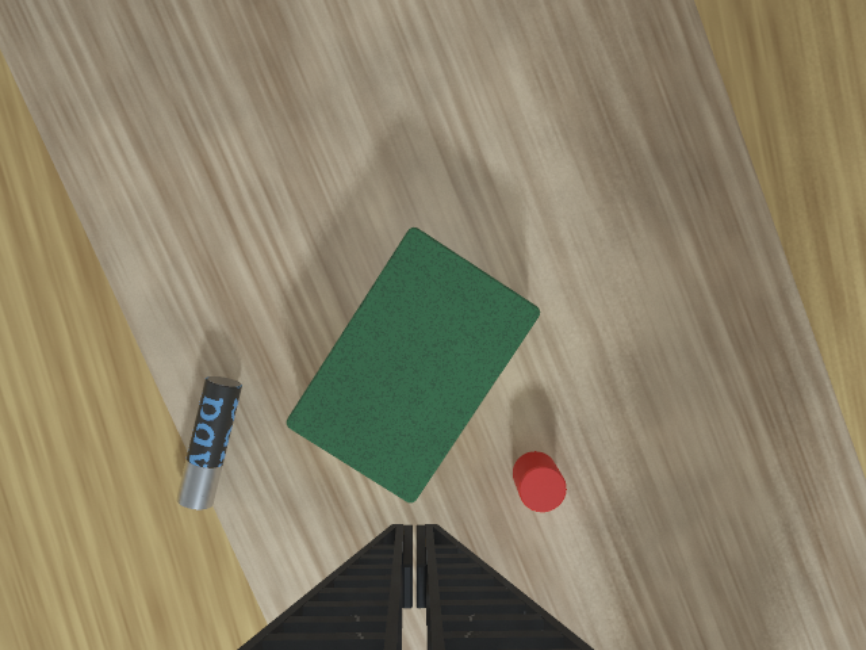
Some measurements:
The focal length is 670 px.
### Is the gripper more to the left than the cylinder is?
Options: No | Yes
Yes

### Where is the battery left-right relative to the gripper fingers, and how far?
Options: right: 102 mm | left: 102 mm
left: 102 mm

### How far the fingers are from the sponge?
Options: 275 mm | 446 mm | 724 mm | 170 mm
170 mm

### how much do we shift the wrist sideways to center the fingers on the spot at <3, 75>
Options: left: 202 mm | right: 202 mm
left: 202 mm

